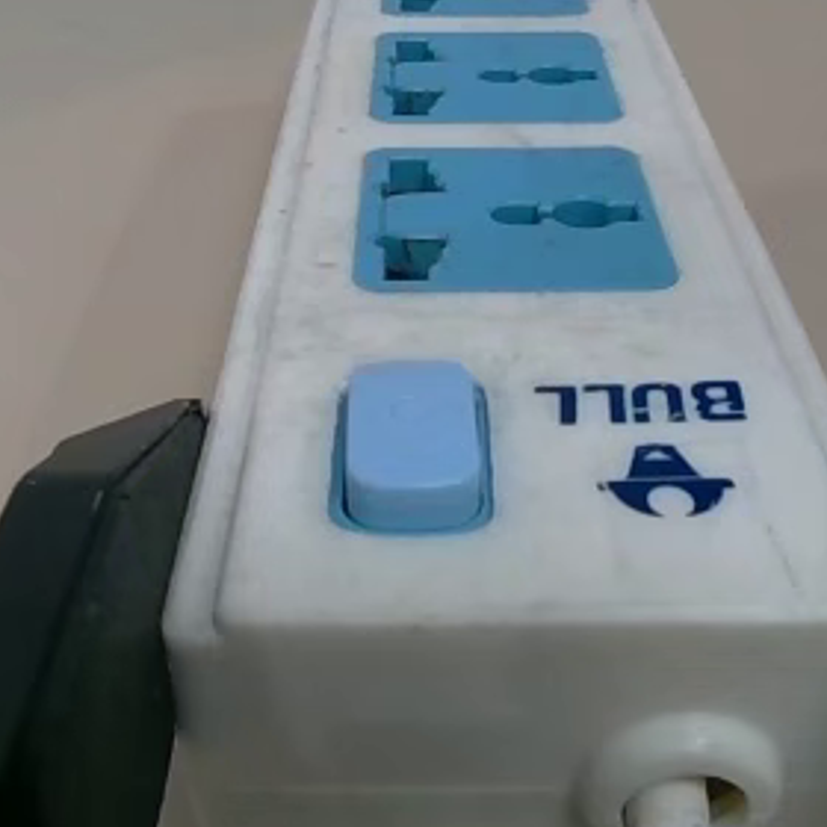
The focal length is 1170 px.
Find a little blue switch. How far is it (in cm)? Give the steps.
Position in the image: (409, 456)
Opposite edges: (338, 447), (485, 447)
Apparent size = 485 - 338 = 147 px
True size: about 1.2 cm
Distance from the camera = focal length * true size / apparent size = 1170 * 1.2 / 147 = 9.6 cm
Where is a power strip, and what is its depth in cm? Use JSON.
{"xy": [541, 544], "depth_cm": 8.8}
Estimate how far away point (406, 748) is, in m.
0.088
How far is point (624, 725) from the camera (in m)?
0.086
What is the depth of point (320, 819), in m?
0.092
